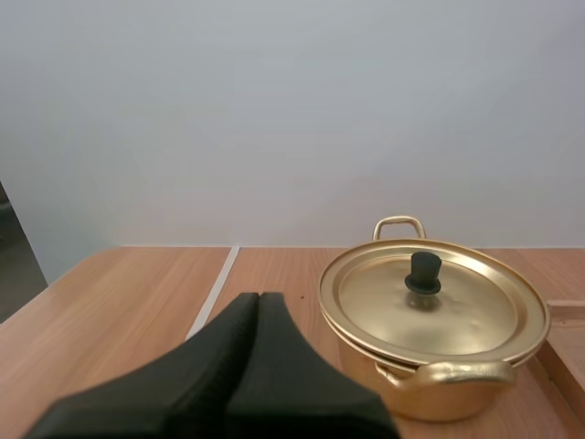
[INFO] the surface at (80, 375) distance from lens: 31.0 cm
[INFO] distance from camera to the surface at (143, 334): 35.7 cm
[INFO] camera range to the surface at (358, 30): 39.5 cm
